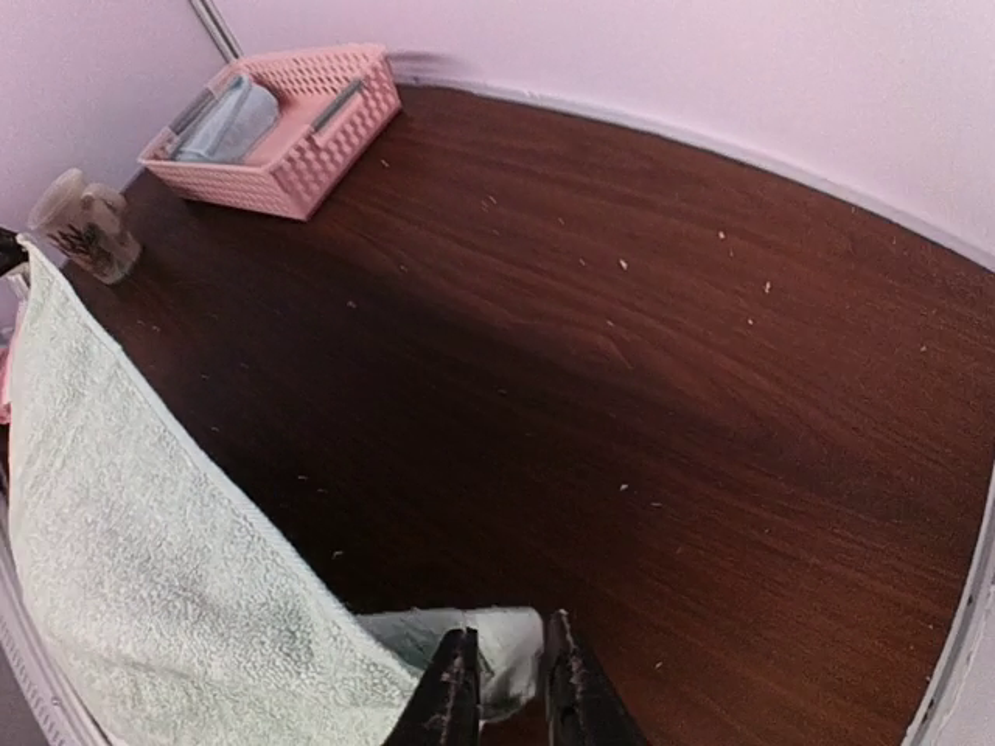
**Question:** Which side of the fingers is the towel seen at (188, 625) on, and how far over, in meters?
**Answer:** 0.126 meters to the left, roughly.

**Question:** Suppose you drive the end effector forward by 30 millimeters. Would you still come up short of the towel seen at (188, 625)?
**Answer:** yes

